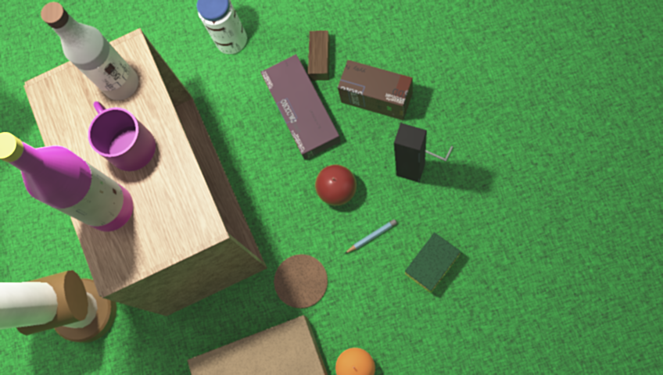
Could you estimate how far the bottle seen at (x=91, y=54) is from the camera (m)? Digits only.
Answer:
1.02
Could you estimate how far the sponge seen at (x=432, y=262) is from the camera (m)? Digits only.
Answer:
1.30
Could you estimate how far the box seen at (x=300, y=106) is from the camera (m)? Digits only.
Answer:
1.40
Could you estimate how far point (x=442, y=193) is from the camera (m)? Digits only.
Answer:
1.36
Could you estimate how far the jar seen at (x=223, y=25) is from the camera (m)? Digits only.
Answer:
1.37
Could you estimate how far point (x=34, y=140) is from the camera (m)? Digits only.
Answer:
1.48
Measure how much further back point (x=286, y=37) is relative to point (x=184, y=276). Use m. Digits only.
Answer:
0.32
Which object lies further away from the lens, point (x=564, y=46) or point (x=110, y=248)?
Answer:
point (x=564, y=46)
